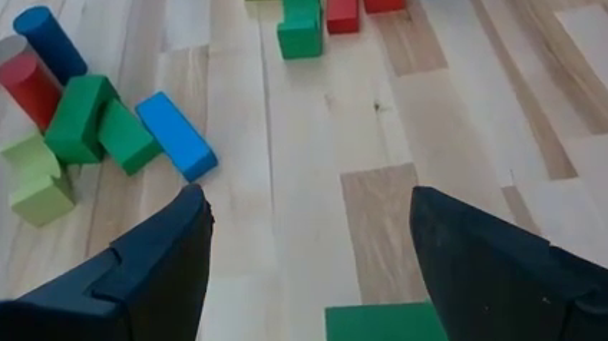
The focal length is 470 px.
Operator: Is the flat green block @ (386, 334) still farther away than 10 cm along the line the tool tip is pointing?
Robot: no
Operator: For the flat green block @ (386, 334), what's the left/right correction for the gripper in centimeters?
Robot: right: 4.5 cm
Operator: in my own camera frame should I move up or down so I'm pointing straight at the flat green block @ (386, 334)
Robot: down
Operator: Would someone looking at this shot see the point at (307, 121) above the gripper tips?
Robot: yes
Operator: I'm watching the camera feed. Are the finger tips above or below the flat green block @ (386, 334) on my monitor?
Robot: above
